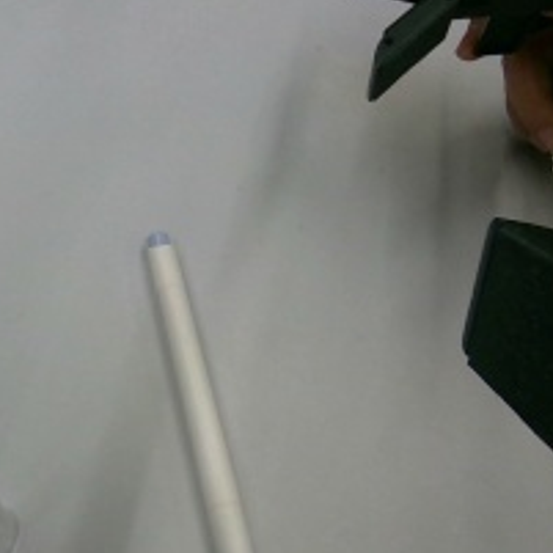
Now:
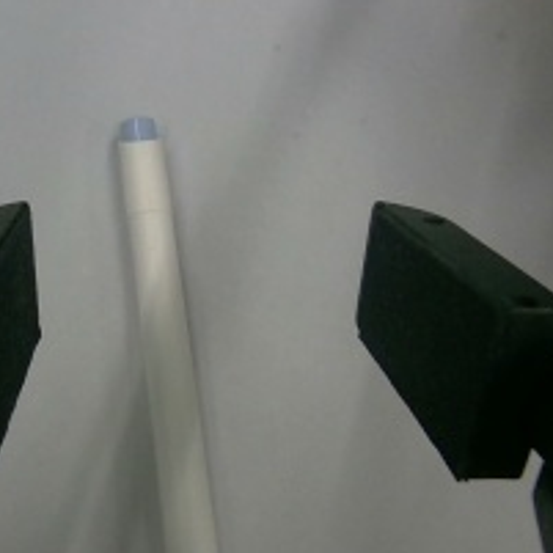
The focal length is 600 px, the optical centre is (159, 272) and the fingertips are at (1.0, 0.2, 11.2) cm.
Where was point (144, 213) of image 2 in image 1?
[167, 288]
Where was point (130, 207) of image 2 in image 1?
[158, 287]
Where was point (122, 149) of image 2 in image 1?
[149, 252]
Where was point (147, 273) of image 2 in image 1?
[173, 328]
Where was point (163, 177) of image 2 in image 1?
[177, 267]
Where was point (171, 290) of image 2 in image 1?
[190, 334]
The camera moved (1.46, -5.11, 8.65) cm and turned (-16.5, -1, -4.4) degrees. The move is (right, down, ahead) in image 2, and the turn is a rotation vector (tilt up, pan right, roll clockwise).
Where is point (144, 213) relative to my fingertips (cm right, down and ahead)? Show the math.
Same point in image 1: (167, 288)
Lens distortion: small
Corrected for the turn = (167, 288) rotated by (16.5, 1, 4.4) degrees = (184, 113)
Parallax in y = 113 − 213 = -100 px
Pixels from centre = 113 − 272 = -159 px
Depth = (focal length × move down − pixels from centre × move ahead) / parallax = (600 × (-5.11) − (-159) × 8.65) / (-100) = (-3066 − (-1375.35)) / (-100) = -1690.65 / (-100) = 16.9 cm
Right of the camera = (x − centre x) × depth / focal length = (144 − 159) × 16.9 / 600 = -0.4 cm
Down from the camera = (y − centre y) × depth / focal length = (213 − 272) × 16.9 / 600 = -1.7 cm
From the fingertips = (right, down, depth) − fingertips = (-0.4, -1.7, 16.9) − (1.0, 0.2, 11.2) = (-1.4, -1.9, 5.7) cm
Between the fingers? no
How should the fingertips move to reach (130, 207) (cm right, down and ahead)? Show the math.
Same point in image 1: (158, 287)
Lens distortion: small
Corrected for the turn = (158, 287) rotated by (16.5, 1, 4.4) degrees = (174, 111)
Parallax in y = 111 − 207 = -96 px
Pixels from centre = 111 − 272 = -161 px
Depth = (focal length × move down − pixels from centre × move ahead) / parallax = (600 × (-5.11) − (-161) × 8.65) / (-96) = (-3066 − (-1392.65)) / (-96) = -1673.35 / (-96) = 17.4 cm
Right of the camera = (x − centre x) × depth / focal length = (130 − 159) × 17.4 / 600 = -0.8 cm
Down from the camera = (y − centre y) × depth / focal length = (207 − 272) × 17.4 / 600 = -1.9 cm
From the fingertips = (right, down, depth) − fingertips = (-0.8, -1.9, 17.4) − (1.0, 0.2, 11.2) = (-1.8, -2.1, 6.2) cm
Between the fingers? no
